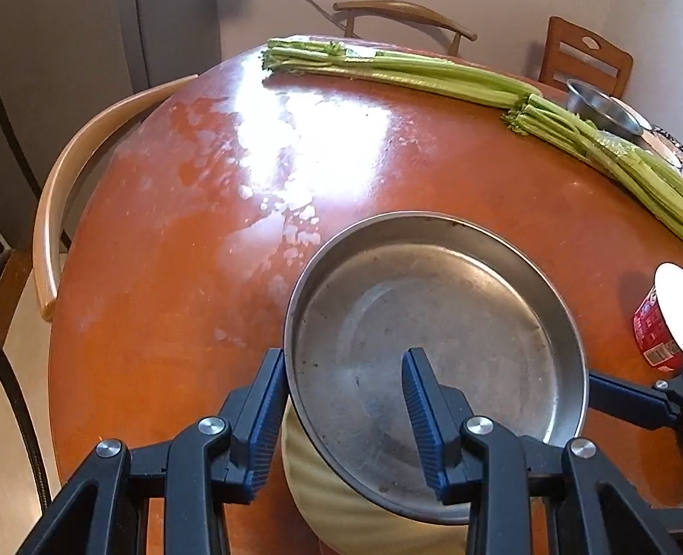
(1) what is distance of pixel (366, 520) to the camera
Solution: Close to 14 cm.
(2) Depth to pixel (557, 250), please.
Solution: I'd say 30 cm.
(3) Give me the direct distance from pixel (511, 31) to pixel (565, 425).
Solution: The distance is about 145 cm.
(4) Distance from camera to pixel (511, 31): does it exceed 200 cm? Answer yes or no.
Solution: No
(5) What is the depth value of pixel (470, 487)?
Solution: 7 cm.
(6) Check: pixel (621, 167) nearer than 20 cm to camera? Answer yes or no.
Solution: No
